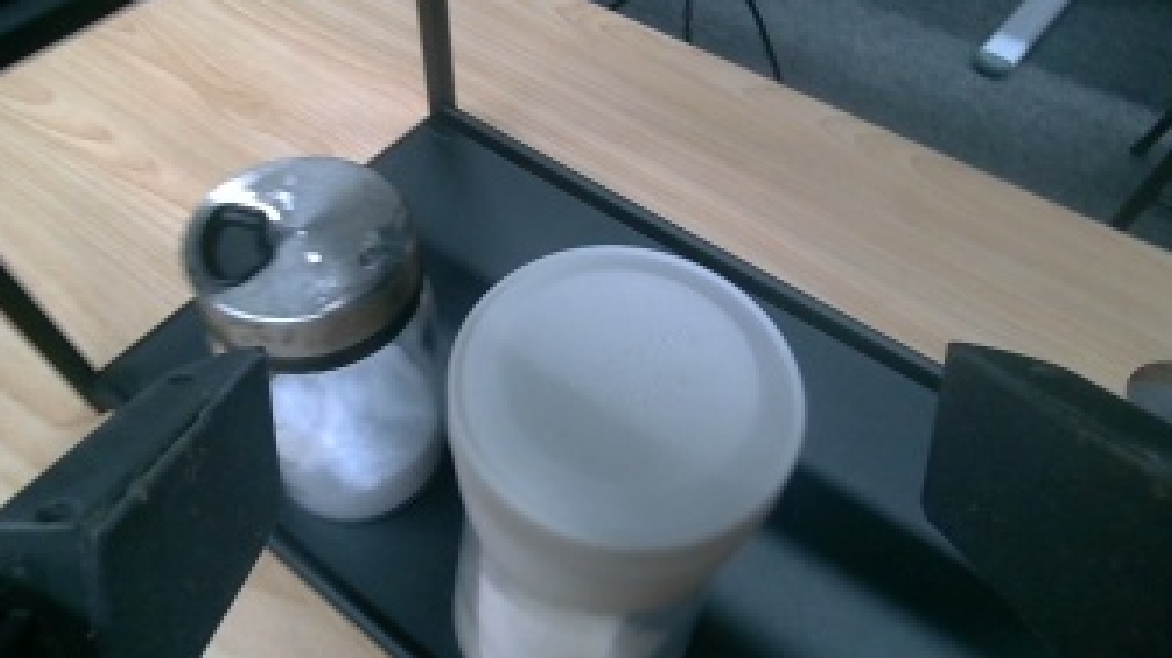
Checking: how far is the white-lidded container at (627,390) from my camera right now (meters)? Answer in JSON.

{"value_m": 0.116}

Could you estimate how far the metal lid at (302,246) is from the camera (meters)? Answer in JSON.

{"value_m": 0.173}

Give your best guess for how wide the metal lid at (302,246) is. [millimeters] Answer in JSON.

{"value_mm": 50}

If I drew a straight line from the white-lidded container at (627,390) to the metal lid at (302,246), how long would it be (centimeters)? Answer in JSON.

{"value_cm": 9.2}

